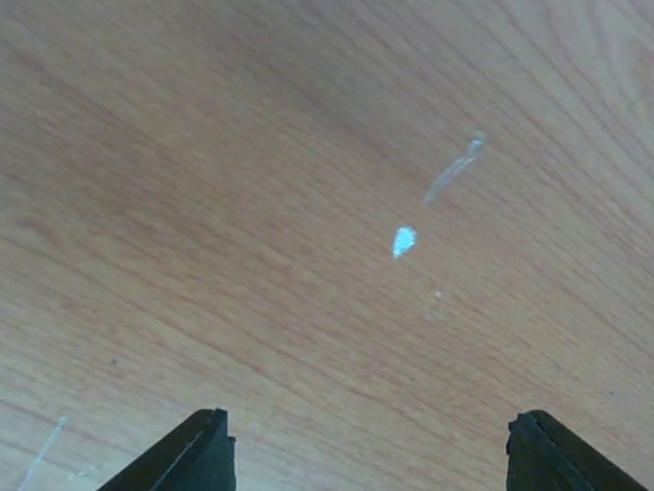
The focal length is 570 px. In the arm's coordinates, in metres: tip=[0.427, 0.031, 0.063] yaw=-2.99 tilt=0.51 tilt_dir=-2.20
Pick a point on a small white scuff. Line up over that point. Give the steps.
Small white scuff: at (405, 238)
Spot straight below the gripper: (301, 368)
Offset right in the picture ≈ 0.028 m
Offset up in the picture ≈ 0.031 m
Picture right, in the arm's axes = (cos(yaw), sin(yaw)) = (cos(-2.99), sin(-2.99)) = (-0.989, -0.151)
Picture up, in the arm's axes = (-sin(yaw), cos(yaw)) = (0.151, -0.989)
Move = offset right × picture right + offset up × picture up = 0.028 × (-0.989, -0.151) + 0.031 × (0.151, -0.989) = (-0.023, -0.035) m
New position = tip + move = (0.427, 0.031) + (-0.023, -0.035) = (0.404, -0.004) m
Length of the move = √((-0.023)² + (-0.035)²) = 0.042 m
Already lined up (within 0.02 m)? 0.042 ≥ 0.02, so no
